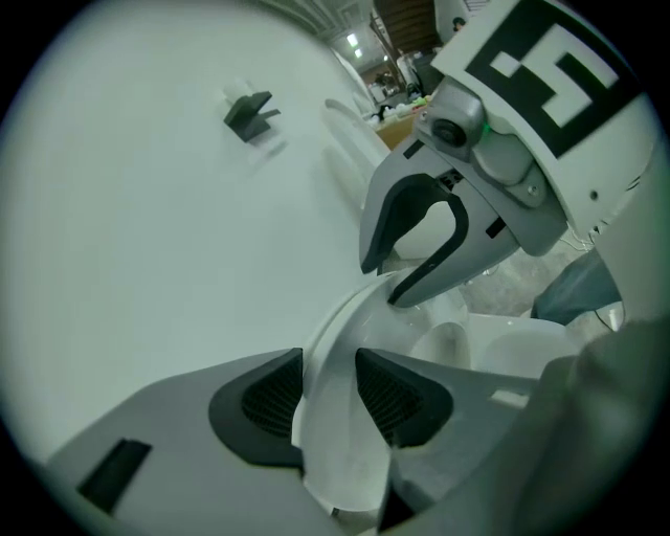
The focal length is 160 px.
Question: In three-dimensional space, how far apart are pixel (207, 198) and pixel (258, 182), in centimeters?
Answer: Roughly 15.4 centimeters in a straight line.

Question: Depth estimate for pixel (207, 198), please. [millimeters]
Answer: It's roughly 288 millimeters from the lens.

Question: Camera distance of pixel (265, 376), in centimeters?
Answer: Looks like 5.7 centimeters.

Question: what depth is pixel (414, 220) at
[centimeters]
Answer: Roughly 12.8 centimeters.

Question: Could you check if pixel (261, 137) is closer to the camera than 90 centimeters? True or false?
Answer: True

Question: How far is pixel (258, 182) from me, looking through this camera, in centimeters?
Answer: Approximately 39.5 centimeters.

